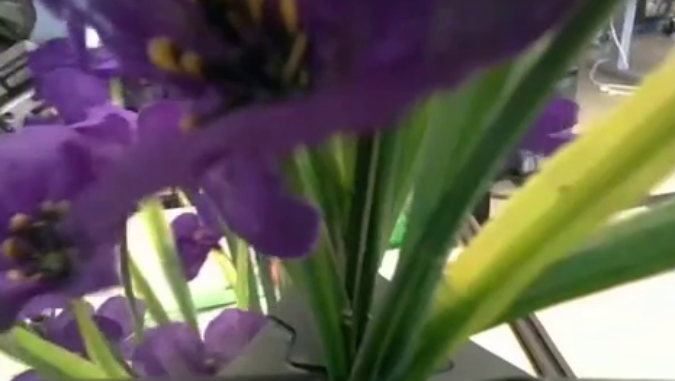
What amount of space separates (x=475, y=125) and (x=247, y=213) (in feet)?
0.117

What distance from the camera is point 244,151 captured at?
7.0 cm

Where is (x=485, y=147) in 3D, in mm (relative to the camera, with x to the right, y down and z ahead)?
(21, -6, 68)

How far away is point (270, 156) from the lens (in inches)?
2.76

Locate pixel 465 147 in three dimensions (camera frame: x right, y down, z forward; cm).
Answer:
(1.8, -0.6, 6.8)

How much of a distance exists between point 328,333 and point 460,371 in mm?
20

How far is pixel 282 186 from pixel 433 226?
2.3 cm

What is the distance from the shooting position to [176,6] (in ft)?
0.221

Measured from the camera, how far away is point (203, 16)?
0.222ft

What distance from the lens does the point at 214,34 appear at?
0.224 feet

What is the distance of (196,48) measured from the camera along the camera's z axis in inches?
2.71

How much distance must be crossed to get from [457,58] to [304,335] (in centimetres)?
4.4

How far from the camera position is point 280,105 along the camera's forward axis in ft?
0.225

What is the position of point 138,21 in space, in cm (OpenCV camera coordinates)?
(-3.0, -2.5, 6.8)

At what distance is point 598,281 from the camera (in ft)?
0.245

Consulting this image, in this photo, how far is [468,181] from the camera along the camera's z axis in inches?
2.70
